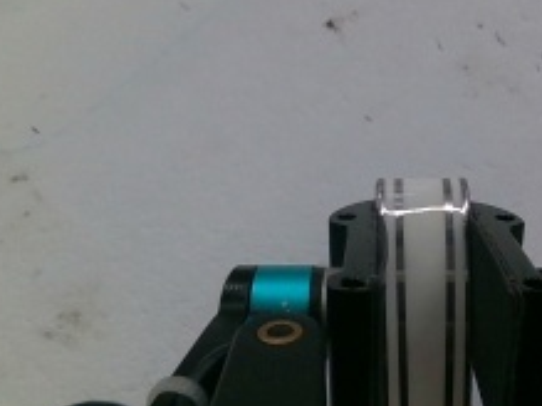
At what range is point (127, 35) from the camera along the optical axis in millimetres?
211

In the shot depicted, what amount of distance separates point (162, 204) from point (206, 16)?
79 mm

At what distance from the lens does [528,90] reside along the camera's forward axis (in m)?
0.16

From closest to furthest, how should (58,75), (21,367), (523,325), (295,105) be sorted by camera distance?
(523,325) → (21,367) → (295,105) → (58,75)

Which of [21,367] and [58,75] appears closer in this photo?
[21,367]

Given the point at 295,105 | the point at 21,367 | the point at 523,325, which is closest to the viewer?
the point at 523,325

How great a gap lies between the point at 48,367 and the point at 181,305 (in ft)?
0.12

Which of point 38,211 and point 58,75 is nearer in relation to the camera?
point 38,211

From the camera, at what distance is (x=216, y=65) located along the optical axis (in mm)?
195

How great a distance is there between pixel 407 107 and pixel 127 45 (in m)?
0.10

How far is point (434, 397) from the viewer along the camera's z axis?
8.3cm

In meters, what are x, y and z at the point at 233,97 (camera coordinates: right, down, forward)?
(-0.011, -0.035, 0.187)

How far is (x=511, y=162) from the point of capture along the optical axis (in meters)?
0.15

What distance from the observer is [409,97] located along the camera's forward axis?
172mm

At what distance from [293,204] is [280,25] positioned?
74 millimetres

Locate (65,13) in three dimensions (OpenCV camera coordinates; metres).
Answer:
(-0.076, -0.072, 0.224)

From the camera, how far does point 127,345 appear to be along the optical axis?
15.2cm

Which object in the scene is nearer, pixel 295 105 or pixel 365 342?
pixel 365 342

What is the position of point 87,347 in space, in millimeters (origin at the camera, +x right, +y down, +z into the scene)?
(-48, 39, 155)

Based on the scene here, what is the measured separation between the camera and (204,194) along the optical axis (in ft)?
0.56

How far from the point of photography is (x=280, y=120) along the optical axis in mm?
178

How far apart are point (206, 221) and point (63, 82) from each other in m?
0.08

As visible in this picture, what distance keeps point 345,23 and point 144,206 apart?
9.4 centimetres
